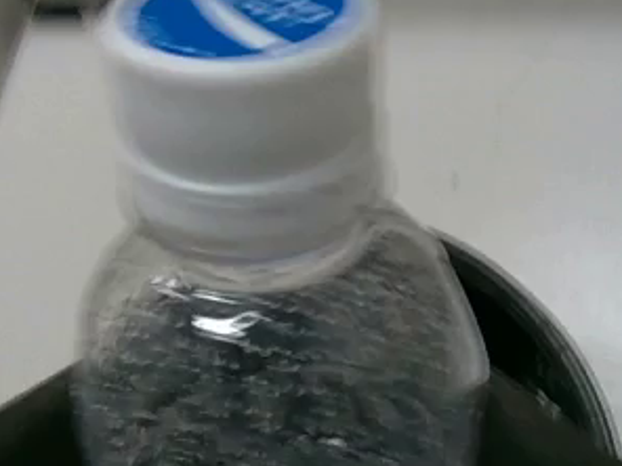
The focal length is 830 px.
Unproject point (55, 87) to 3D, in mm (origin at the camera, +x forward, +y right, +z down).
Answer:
(822, -252, -143)

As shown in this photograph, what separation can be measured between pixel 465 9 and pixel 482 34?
28mm

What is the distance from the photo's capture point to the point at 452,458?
0.136 meters

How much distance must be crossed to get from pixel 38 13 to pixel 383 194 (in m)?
0.463

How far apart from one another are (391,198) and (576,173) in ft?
0.445

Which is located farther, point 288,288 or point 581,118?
point 581,118

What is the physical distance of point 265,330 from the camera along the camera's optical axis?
0.118m

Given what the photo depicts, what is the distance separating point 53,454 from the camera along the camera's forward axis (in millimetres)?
117

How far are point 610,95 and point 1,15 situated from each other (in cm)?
63.5

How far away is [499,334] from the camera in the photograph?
28.4 centimetres

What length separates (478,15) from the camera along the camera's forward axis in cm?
64.7

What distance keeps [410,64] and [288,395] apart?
1.862 ft

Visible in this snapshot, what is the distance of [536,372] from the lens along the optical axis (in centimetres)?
27.3

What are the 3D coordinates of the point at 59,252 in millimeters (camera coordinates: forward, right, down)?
(752, -229, 19)

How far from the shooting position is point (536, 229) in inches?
22.47

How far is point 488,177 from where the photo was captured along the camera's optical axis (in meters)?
0.599

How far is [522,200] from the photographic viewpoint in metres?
0.582

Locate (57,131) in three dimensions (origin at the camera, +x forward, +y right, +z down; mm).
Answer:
(802, -244, -97)

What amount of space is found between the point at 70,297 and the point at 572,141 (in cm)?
44.1

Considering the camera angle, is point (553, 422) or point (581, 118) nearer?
point (553, 422)
